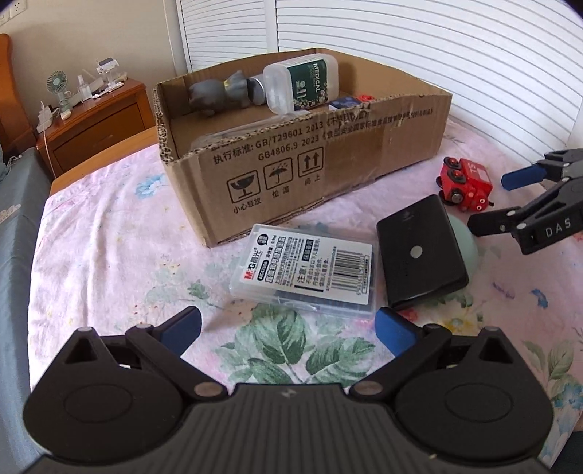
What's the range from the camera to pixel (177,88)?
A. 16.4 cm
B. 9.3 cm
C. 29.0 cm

C. 29.0 cm

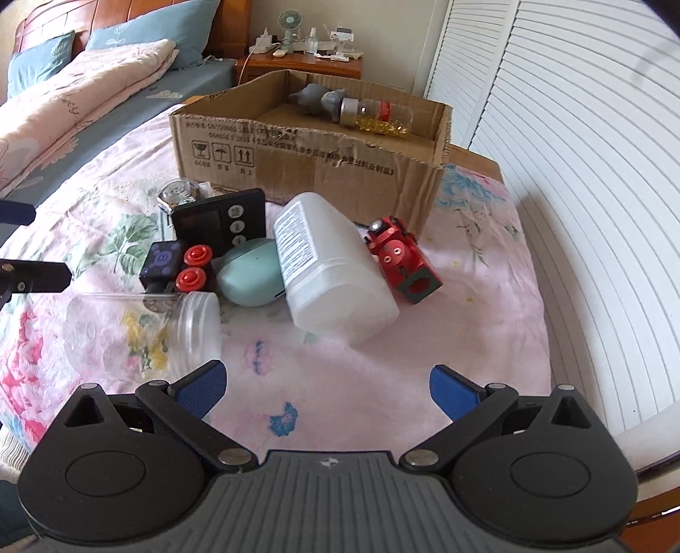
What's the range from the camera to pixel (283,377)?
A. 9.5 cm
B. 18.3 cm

B. 18.3 cm

